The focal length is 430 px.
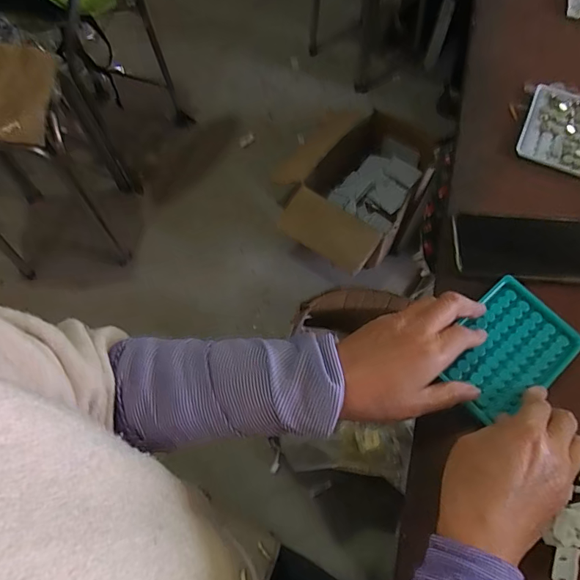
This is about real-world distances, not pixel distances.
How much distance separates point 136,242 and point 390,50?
1219 mm

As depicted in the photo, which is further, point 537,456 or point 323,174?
point 323,174

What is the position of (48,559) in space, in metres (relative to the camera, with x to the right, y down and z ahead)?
(-0.107, 0.120, 0.190)

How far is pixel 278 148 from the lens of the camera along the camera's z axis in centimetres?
162.1

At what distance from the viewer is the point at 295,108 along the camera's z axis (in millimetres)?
1828

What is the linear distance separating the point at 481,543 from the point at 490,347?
0.612 ft

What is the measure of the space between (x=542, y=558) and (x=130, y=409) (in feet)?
1.148

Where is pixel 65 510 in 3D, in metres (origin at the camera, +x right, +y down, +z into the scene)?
(-0.109, 0.108, 0.210)

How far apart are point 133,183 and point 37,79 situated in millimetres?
599

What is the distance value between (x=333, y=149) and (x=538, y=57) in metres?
0.764

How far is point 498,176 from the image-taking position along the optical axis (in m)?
0.519

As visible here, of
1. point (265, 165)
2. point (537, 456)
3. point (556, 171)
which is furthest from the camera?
point (265, 165)

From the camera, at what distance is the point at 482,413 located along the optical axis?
0.364 meters

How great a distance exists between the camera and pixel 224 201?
5.143 feet

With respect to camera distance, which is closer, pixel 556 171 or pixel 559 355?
pixel 559 355

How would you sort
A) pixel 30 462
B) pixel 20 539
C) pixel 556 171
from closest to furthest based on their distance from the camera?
pixel 20 539
pixel 30 462
pixel 556 171

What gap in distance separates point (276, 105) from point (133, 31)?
64.8 centimetres

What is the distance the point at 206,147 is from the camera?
1.620 metres

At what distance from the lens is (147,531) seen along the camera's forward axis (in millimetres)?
250

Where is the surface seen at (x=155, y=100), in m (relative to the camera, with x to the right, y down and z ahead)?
(-0.476, -0.675, 1.622)

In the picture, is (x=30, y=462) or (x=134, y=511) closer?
(x=30, y=462)

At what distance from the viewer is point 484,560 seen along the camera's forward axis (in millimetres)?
245

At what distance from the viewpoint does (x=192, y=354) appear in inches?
14.10
